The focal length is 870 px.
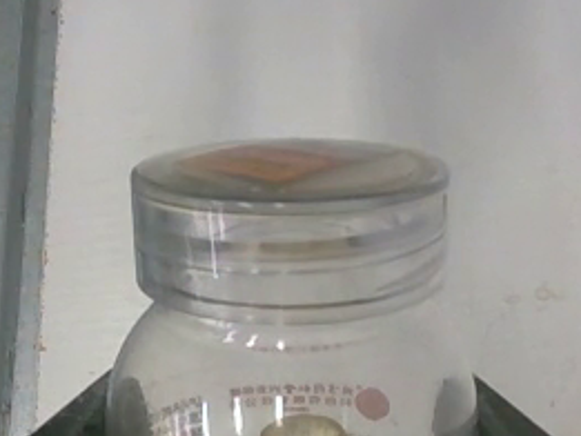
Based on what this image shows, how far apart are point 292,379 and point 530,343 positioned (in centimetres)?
24.9

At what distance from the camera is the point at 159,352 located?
101 millimetres

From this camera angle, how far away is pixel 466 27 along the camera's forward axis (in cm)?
38.0

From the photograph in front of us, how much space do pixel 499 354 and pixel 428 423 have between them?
0.233m

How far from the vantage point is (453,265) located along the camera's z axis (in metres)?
0.340

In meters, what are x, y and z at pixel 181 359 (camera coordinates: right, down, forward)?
(-0.012, 0.016, 0.099)

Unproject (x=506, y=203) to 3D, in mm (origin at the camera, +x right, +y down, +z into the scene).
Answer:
(86, -5, 347)

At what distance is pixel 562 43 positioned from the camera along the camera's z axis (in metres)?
0.371

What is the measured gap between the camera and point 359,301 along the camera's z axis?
0.094m

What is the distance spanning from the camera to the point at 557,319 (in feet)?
1.073

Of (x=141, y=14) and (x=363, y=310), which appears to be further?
(x=141, y=14)

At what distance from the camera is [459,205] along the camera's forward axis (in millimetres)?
349

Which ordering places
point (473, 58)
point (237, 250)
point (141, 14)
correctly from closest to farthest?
point (237, 250) → point (473, 58) → point (141, 14)

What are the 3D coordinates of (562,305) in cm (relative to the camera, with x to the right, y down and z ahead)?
(10.4, 3.4, 32.9)

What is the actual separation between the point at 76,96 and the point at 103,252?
0.249ft

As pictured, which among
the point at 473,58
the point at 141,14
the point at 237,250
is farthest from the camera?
the point at 141,14

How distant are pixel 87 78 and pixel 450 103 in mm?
160

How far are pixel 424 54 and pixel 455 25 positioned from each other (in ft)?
0.064

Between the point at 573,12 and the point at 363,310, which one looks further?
the point at 573,12

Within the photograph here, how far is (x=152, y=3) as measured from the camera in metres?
0.403

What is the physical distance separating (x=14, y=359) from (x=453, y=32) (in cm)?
23.0

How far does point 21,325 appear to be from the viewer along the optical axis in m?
0.355
